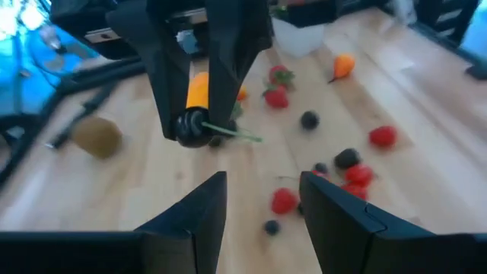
gripper opening for the red strawberry at (275, 95) = 3.0 centimetres.
farther from camera (the red strawberry at (275, 95) vs the small dark berry at (271, 227)) = The red strawberry.
